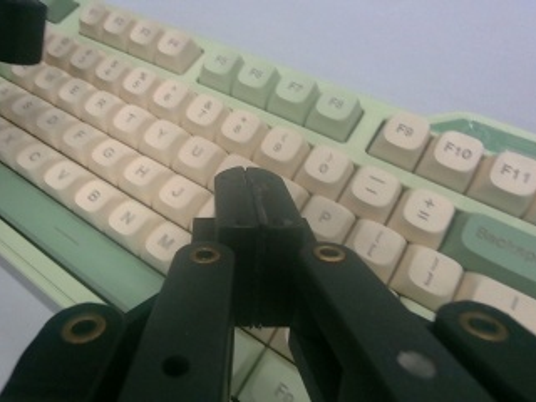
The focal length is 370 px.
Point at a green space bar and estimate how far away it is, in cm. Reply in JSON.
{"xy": [109, 270], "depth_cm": 13.0}
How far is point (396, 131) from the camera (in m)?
0.137
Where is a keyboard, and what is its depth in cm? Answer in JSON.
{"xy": [69, 149], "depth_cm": 16.0}
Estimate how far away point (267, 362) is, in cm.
10.9
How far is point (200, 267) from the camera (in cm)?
6.1
